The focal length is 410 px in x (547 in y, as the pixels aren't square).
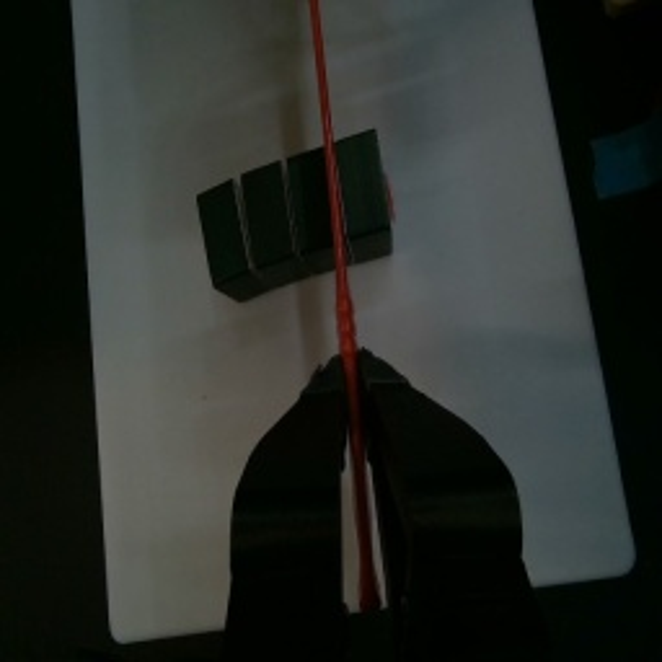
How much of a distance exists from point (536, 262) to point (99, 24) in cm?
31.1

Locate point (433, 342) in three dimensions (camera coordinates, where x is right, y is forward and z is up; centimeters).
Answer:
(5.4, 22.1, -0.5)

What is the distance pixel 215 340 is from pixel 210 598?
11.1 centimetres

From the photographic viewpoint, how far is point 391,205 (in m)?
0.23

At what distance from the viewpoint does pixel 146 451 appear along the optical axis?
245mm

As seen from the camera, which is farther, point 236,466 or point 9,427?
point 9,427

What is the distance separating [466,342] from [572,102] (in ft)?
0.38

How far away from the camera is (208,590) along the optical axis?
9.05 inches

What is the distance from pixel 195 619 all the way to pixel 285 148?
0.21 metres

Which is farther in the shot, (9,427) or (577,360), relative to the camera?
(9,427)

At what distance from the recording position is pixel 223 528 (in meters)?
0.23

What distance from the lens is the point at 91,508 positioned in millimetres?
248

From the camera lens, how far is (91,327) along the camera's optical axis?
260 millimetres

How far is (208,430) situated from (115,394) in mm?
66

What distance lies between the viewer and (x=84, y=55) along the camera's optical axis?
28.1 centimetres

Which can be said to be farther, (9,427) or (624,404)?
(9,427)

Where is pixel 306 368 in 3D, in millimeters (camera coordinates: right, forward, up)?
(-16, 232, -16)

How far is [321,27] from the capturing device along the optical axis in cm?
25.1

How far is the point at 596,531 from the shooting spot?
199mm

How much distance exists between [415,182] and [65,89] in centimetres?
24.9

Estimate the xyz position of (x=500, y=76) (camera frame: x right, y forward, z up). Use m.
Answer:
(0.095, 0.229, 0.109)
